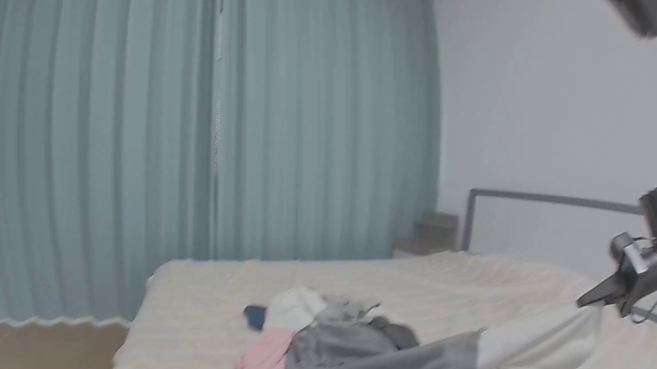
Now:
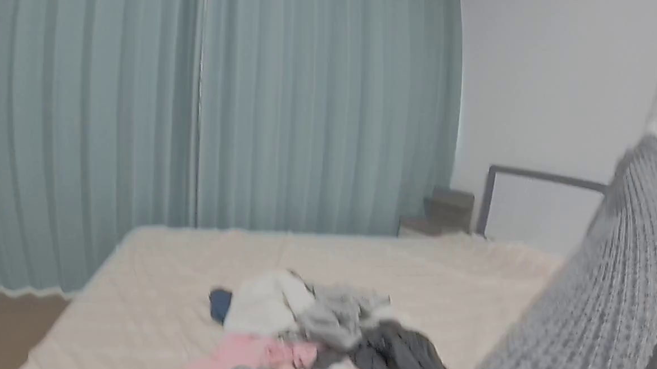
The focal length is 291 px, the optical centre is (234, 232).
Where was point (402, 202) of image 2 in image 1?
[393, 227]
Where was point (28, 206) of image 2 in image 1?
[64, 243]
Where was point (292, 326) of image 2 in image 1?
[312, 323]
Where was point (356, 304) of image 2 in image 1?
[355, 306]
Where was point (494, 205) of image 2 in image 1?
[476, 224]
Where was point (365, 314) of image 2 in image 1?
[362, 314]
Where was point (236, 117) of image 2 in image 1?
[248, 163]
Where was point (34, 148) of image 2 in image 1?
[70, 192]
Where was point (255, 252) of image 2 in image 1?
[272, 277]
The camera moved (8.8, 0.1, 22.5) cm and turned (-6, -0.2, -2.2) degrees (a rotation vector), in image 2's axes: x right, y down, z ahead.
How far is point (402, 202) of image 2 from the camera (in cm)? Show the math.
Same point in image 1: (393, 227)
Lens distortion: too large to triangulate
Depth ≈ 170.8 cm
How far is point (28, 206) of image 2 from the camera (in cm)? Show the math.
Same point in image 1: (64, 243)
Lens distortion: too large to triangulate
Depth ≈ 130.2 cm
